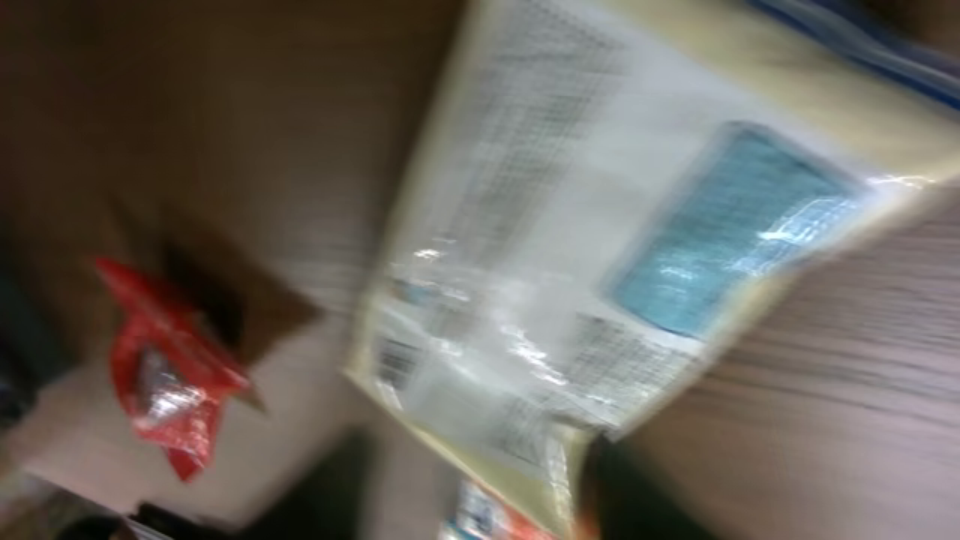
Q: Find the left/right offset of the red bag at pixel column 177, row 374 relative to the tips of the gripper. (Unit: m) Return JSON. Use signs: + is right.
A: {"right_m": -0.166}
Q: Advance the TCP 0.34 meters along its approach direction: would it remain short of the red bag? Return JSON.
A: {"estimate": false}
